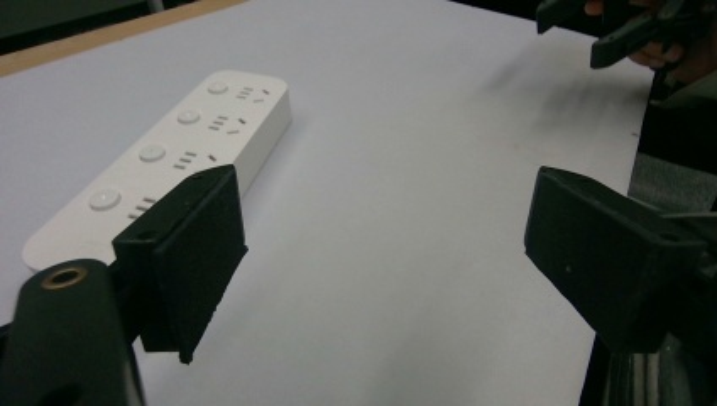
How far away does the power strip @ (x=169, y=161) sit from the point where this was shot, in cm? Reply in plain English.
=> It's 22.1 centimeters away.
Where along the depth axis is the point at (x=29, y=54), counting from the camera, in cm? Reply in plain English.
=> Somewhere near 40.3 centimeters.
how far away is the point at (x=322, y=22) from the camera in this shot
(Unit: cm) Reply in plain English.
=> The point at (x=322, y=22) sits about 46.8 centimeters away.
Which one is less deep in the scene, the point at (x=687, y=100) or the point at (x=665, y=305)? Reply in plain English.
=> The point at (x=665, y=305) is closer to the camera.
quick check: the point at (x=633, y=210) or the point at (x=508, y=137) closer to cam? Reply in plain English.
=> It's the point at (x=633, y=210).
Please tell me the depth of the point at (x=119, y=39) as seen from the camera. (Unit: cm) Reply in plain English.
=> About 43.6 centimeters from the camera.
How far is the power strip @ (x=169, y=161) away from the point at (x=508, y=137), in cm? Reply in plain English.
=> approx 26.1 centimeters
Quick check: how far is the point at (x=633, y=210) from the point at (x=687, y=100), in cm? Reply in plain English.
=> ~38.6 centimeters
